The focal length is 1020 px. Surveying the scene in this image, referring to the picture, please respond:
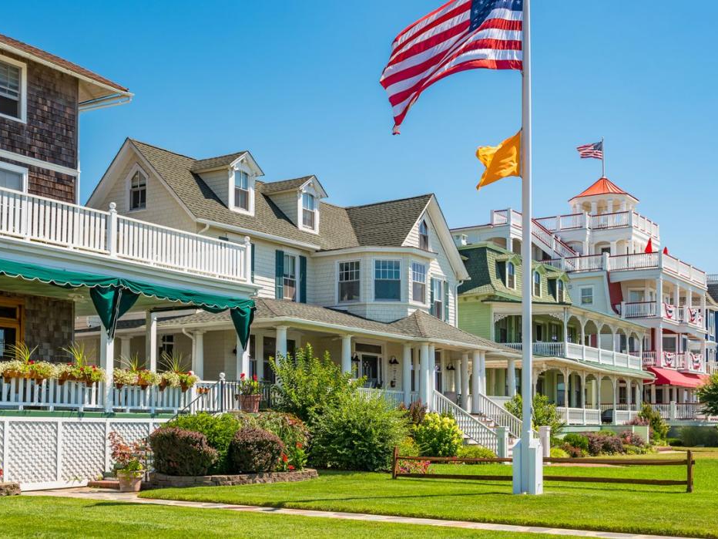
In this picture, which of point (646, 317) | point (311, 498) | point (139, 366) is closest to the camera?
point (311, 498)

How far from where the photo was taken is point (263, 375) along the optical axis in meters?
32.3

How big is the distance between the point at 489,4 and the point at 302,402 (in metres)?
12.1

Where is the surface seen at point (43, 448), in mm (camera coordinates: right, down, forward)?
(-6229, 3529, 20108)

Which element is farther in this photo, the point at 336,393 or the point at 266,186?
the point at 266,186

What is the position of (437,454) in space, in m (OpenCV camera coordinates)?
(2.31, 5.46, 30.03)

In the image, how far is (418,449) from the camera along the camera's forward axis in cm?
2906

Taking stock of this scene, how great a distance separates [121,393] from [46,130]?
7.32 metres

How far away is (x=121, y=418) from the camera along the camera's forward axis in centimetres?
2212

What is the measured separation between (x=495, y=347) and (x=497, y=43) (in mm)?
22237

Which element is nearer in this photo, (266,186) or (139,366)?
(139,366)

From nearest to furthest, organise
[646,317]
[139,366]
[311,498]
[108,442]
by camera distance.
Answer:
[311,498], [108,442], [139,366], [646,317]

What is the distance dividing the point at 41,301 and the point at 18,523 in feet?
41.4

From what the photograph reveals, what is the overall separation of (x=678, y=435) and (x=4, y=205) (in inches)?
1742

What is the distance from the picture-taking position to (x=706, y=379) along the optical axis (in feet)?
196

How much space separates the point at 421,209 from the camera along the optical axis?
3878 centimetres

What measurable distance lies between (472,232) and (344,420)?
32.8m

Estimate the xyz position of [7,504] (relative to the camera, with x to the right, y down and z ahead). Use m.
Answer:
(-5.36, 3.58, 15.53)

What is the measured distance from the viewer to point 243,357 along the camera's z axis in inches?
1036

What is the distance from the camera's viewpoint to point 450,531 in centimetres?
1304

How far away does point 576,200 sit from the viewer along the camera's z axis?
6847 centimetres

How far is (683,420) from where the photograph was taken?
58114 millimetres

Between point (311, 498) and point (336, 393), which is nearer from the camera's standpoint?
point (311, 498)
